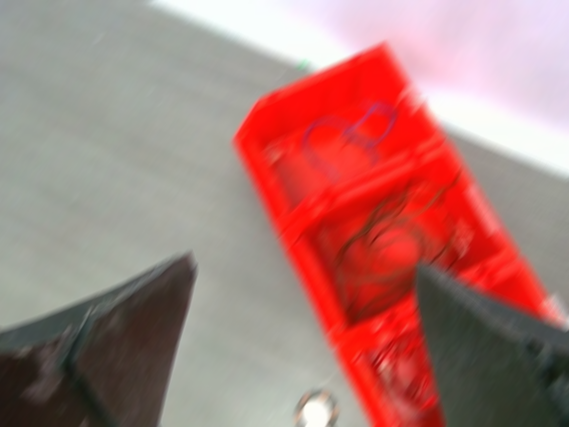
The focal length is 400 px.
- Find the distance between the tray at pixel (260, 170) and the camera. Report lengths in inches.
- 16.2 inches
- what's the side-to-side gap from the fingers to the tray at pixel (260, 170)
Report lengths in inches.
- 1.9 inches to the left
